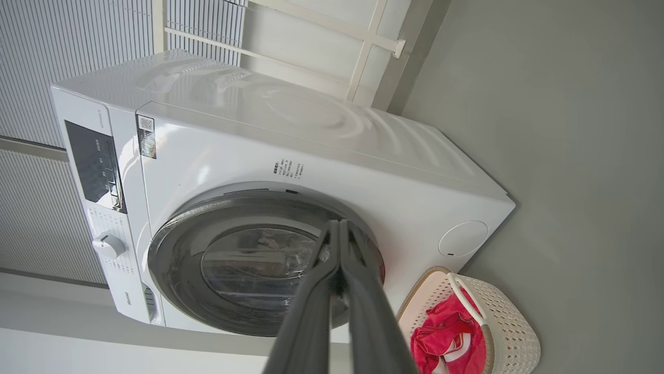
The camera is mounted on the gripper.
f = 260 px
Q1. Give me the width of the white dial, please. Measure in mm.
A1. 52 mm

Q2. Give an estimate of the distance between the dark control panel and the white dial. Measure in mm.
A2. 169 mm

Q3. Which one is deeper in the image, the white dial or the dark control panel?
A3. the white dial

